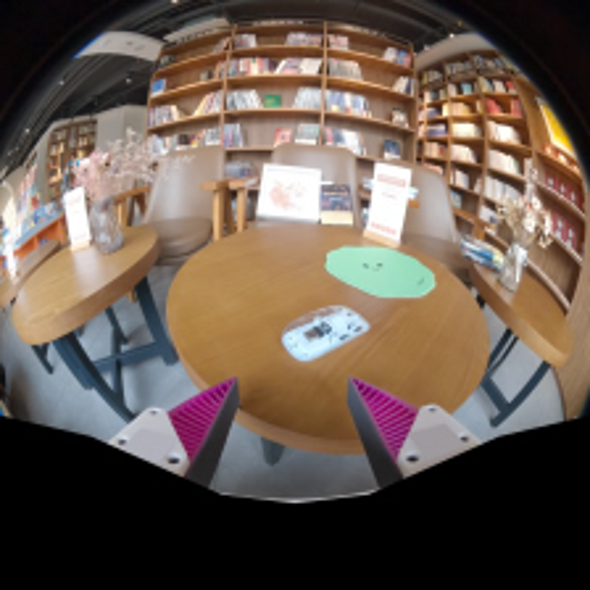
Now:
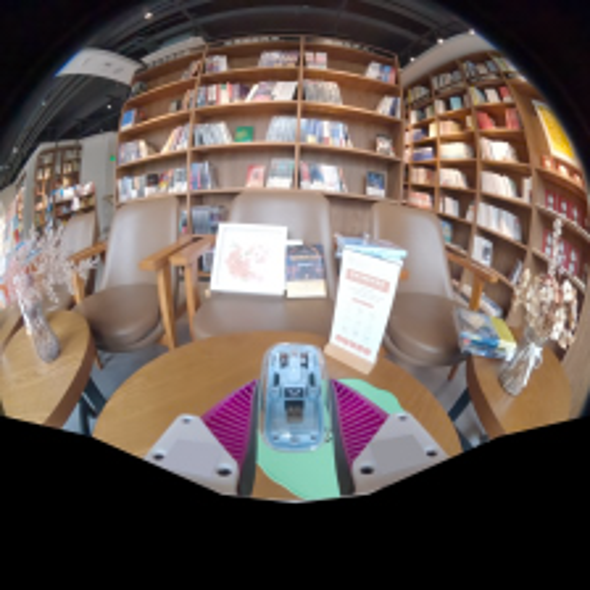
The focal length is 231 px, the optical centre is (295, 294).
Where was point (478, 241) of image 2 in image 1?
[485, 211]
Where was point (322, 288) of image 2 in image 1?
[350, 218]
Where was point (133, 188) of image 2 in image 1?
[164, 147]
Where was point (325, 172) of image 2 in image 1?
[347, 137]
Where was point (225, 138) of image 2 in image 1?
[255, 103]
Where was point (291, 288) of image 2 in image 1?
[324, 217]
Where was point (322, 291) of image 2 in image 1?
[350, 220]
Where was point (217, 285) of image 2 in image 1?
[262, 211]
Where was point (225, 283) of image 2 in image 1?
[269, 210]
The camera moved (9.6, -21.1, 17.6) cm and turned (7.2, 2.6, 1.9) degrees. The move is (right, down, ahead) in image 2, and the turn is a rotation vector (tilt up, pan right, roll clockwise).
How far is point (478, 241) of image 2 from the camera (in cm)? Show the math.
Match in image 1: (485, 211)
Lens distortion: too large to triangulate
Estimated depth ≈ 176.7 cm
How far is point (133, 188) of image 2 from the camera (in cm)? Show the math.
Match in image 1: (164, 147)
Lens distortion: too large to triangulate
Estimated depth ≈ 158.2 cm
